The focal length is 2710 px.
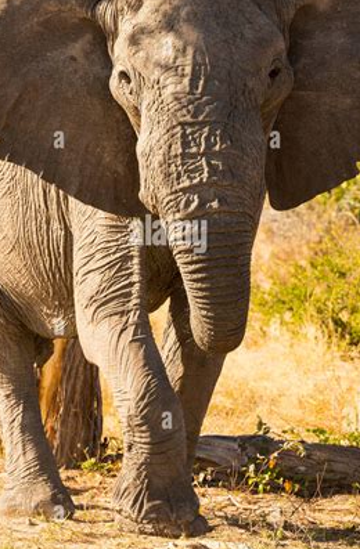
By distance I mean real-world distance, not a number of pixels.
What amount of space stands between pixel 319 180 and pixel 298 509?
1.90 meters

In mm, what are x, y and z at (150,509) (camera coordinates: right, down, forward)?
(-133, 1055, 12143)

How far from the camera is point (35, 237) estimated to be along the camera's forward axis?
13.8m

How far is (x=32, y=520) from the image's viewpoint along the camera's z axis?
45.6 ft

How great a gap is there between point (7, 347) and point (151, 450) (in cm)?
315

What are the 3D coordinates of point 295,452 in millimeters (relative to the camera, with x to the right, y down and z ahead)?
(653, 1009, 15318)

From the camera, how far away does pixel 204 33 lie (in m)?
10.9

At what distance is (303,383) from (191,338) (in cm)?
696

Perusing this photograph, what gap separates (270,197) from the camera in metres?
13.0

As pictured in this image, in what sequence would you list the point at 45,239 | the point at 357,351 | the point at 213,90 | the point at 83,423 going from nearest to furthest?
the point at 213,90, the point at 45,239, the point at 83,423, the point at 357,351

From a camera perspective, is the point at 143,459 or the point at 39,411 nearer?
the point at 143,459

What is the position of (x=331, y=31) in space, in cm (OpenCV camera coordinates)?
(71, -114, 1271)

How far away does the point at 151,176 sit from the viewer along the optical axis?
11.0m

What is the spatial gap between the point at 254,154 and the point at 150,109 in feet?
1.66

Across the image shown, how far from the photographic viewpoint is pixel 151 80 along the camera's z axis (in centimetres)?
1106

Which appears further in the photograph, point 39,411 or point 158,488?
point 39,411

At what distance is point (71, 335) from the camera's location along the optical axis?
1425cm

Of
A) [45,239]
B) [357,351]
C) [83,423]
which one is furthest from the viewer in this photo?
[357,351]

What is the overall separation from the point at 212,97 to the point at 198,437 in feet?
14.7

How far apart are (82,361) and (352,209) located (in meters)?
13.2

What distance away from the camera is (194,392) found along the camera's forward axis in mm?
13424

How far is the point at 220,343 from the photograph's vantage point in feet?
36.3

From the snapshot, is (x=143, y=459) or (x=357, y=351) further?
(x=357, y=351)
